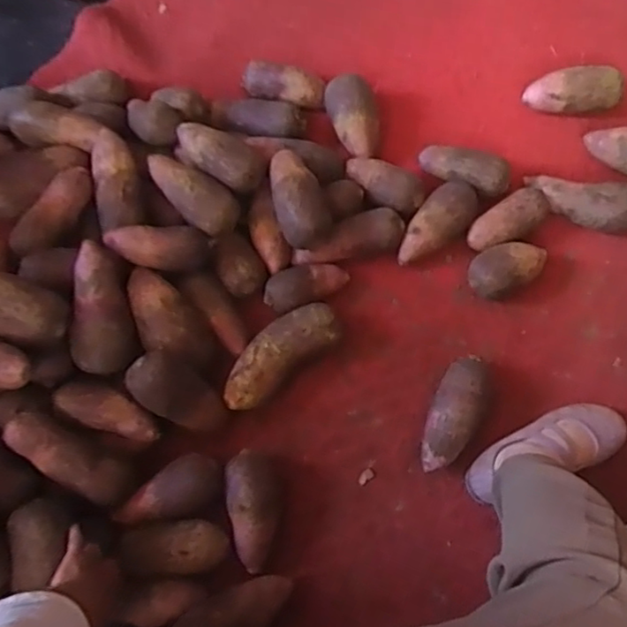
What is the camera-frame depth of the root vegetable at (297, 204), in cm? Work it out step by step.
Edges: (280, 150), (312, 245)
Physical size across the view ~ 15.3 cm
Size in the image = sqrt((312 - 280)**2 + (245 - 150)**2) = 100 px
Focal length ~ 610 px
Depth = focal length * physical size / size in the image = 610 * 15.3 / 100 = 93.3 cm
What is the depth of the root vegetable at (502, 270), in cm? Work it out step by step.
Edges: (472, 290), (544, 249)
Physical size across the view ~ 13.2 cm
Size in the image = sqrt((544 - 472)**2 + (290 - 249)**2) = 83 px
Depth = focal length * physical size / size in the image = 610 * 13.2 / 83 = 97.0 cm
